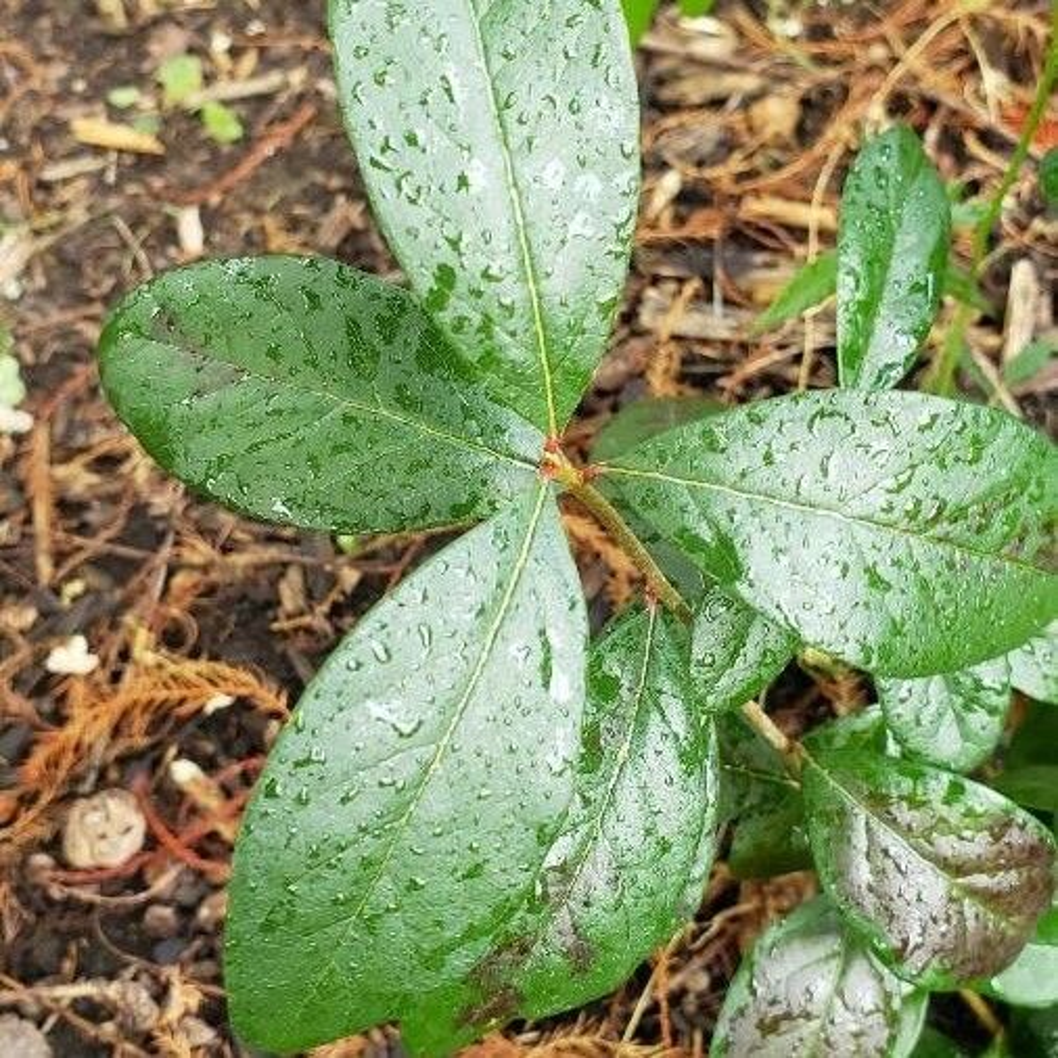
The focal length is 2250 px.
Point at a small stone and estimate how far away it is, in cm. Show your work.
Position in the image: (103, 831)
Endpoints: (65, 858), (139, 806)
Apparent size = √((139 - 65)² + (858 - 806)²) = 90 px
True size ≈ 1.4 cm
Distance = focal length · true size / apparent size = 2250 · 1.4 / 90 = 35.0 cm
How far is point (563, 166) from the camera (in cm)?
23.7
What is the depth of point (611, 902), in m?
0.271
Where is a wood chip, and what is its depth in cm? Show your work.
Position in the image: (116, 136)
Endpoints: (70, 126), (164, 149)
Apparent size = √((164 - 70)² + (149 - 126)²) = 97 px
True size ≈ 1.8 cm
Distance = focal length · true size / apparent size = 2250 · 1.8 / 97 = 41.8 cm
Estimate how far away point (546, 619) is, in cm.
24.0
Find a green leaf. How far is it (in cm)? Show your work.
Position in the image: (415, 797)
Endpoints: (297, 1048), (553, 500)
Apparent size = √((553 - 297)² + (1048 - 500)²) = 605 px
True size ≈ 6.4 cm
Distance = focal length · true size / apparent size = 2250 · 6.4 / 605 = 23.8 cm
